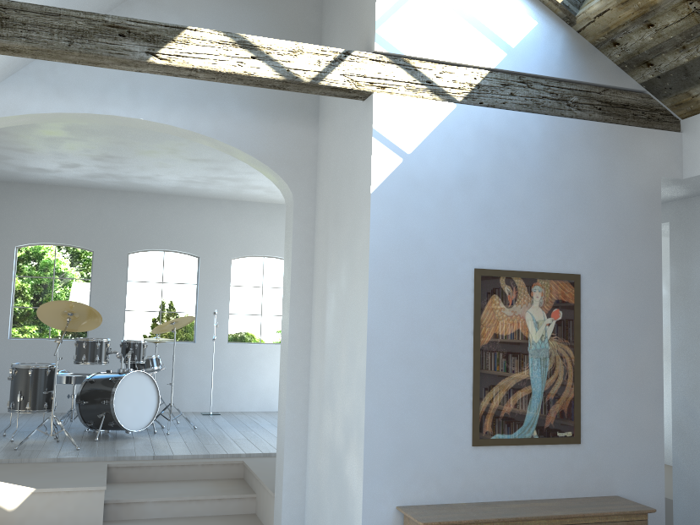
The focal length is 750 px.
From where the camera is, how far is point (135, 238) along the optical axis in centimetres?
1015

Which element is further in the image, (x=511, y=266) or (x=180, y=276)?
(x=180, y=276)

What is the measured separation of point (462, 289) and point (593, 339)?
958mm

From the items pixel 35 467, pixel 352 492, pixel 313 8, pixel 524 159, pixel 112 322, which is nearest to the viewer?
pixel 352 492

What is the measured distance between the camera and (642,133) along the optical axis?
4.94 metres

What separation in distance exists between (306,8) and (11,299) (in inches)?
242

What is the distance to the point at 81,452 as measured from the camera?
685cm

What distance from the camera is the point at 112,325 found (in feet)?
32.7

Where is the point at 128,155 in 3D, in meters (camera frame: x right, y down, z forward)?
(-2.34, -1.13, 7.95)

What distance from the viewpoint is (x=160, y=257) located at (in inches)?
406

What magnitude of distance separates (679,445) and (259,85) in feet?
13.4

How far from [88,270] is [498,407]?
7.11m

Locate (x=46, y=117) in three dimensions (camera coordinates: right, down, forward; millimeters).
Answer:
(-2086, -993, 5158)

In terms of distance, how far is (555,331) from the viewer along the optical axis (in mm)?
4626

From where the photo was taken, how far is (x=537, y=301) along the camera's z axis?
4.61 meters

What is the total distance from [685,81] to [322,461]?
3.39 m

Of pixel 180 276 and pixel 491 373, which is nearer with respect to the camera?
pixel 491 373

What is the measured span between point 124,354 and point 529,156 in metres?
5.24

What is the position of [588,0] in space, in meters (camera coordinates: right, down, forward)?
(1.50, -1.65, 4.68)

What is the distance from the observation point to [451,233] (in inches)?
176

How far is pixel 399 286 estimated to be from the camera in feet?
14.3

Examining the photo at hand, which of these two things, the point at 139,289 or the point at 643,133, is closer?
the point at 643,133

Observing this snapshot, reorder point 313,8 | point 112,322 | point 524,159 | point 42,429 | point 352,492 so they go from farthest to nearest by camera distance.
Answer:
point 112,322 > point 42,429 > point 313,8 > point 524,159 > point 352,492
